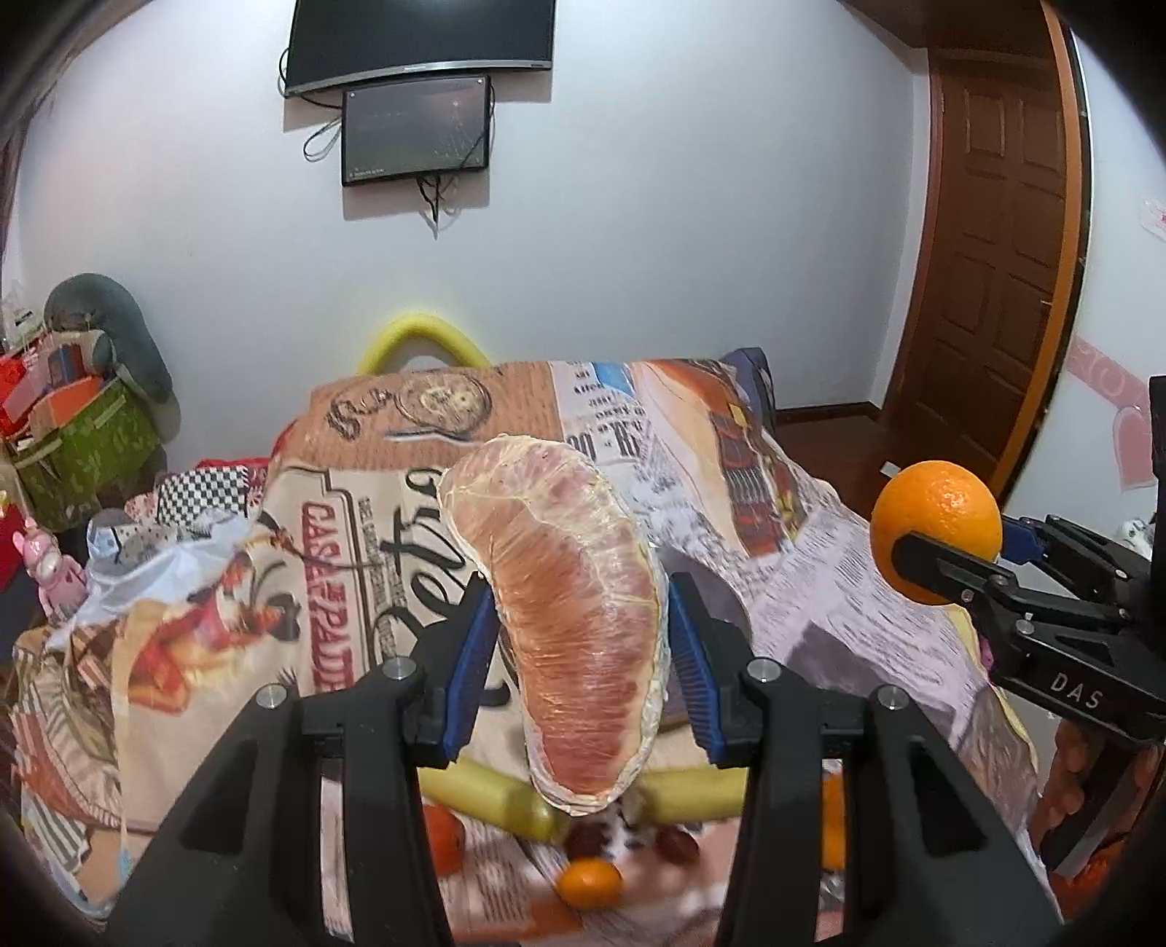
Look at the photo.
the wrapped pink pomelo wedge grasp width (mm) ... 45
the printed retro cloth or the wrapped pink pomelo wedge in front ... wrapped pink pomelo wedge
